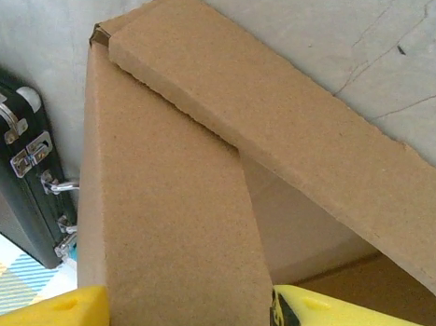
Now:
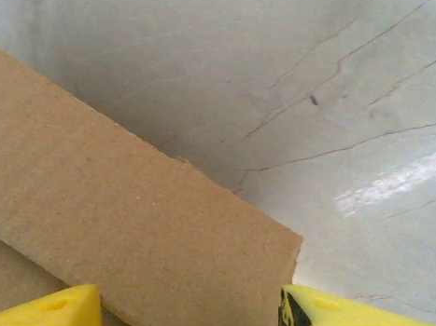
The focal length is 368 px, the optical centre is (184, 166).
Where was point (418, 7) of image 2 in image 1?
out of view
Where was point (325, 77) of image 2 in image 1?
[411, 25]
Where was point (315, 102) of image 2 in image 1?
[402, 52]
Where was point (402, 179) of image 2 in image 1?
out of view
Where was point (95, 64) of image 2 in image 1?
hidden
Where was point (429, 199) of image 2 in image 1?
out of view
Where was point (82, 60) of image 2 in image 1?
hidden
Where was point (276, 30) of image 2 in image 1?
out of view
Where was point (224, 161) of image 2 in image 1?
hidden
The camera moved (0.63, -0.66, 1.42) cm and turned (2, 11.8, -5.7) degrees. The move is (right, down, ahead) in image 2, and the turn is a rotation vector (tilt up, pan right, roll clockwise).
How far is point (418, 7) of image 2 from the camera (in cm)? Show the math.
In image 1: out of view, so can't triangulate
Depth by eye ~ 9.6 cm
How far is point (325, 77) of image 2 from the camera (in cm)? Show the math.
In image 1: (411, 25)
Lens distortion: small
With the camera's turn undone = (411, 25) rotated by (-2, -11.8, 5.7) degrees = (326, 70)
Shift in y = 70 - 77 = -7 px, too small to triangulate
Depth by eye ~ 11.9 cm
